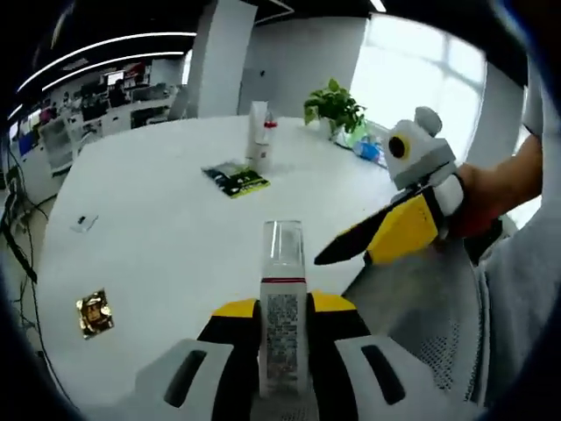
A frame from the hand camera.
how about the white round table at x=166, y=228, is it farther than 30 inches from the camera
Nope.
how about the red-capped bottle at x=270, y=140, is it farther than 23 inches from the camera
Nope.
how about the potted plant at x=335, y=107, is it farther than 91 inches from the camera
Nope.
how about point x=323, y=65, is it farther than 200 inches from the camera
Nope.
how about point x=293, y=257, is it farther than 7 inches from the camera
Nope.
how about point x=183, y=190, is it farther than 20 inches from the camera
Nope.
